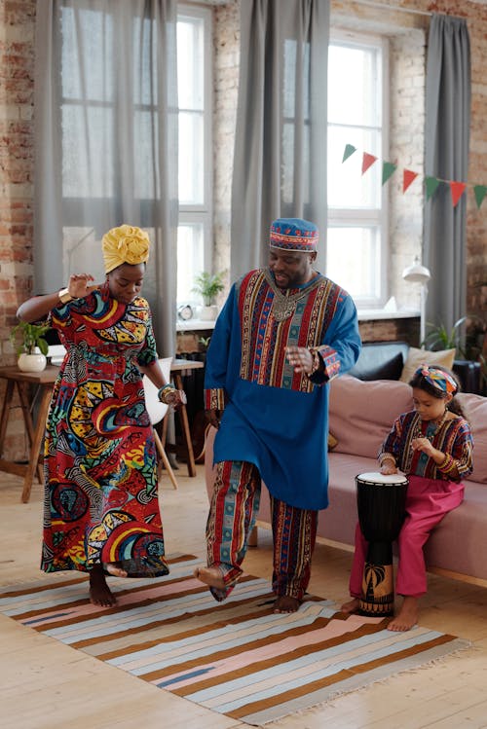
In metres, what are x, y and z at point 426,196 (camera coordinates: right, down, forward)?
(1.41, -1.30, 8.38)

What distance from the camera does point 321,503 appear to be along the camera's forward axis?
387cm

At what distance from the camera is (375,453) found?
4879 mm

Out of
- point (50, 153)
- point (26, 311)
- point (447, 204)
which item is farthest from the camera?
point (447, 204)

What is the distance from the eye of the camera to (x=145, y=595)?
13.6 ft

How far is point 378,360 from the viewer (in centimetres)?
720

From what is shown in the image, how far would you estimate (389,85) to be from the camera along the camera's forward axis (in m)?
8.59

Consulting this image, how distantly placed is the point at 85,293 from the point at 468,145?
18.6ft

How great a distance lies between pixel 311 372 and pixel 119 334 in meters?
0.73

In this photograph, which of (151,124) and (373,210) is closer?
(151,124)

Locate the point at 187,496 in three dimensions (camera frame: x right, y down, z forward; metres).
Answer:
(-0.31, 0.73, 6.01)

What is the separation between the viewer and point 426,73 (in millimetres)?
8359

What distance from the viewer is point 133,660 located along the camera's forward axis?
3.44 metres

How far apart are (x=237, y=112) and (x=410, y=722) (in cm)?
498

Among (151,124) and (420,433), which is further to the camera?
(151,124)

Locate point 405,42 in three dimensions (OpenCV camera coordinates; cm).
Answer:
(127, -252, 847)

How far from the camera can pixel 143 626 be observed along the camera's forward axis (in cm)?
378

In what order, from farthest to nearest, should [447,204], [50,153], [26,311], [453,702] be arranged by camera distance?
[447,204], [50,153], [26,311], [453,702]

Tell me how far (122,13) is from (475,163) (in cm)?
350

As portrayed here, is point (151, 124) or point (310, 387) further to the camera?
point (151, 124)

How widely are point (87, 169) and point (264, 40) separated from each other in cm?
165

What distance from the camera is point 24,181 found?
20.8 ft

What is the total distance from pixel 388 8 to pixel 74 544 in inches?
218
